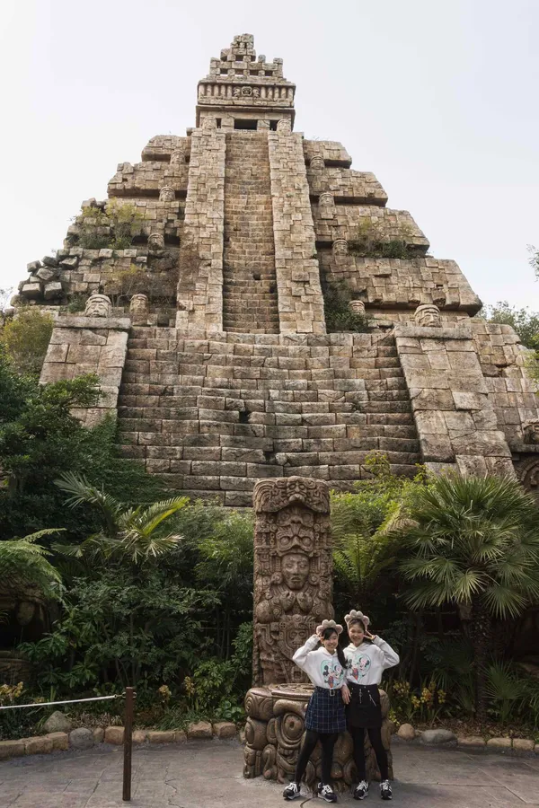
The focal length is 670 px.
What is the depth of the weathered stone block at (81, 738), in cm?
573.0
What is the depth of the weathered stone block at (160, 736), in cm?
587.9
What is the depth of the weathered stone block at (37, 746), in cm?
553.1
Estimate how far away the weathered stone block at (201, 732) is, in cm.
602.3
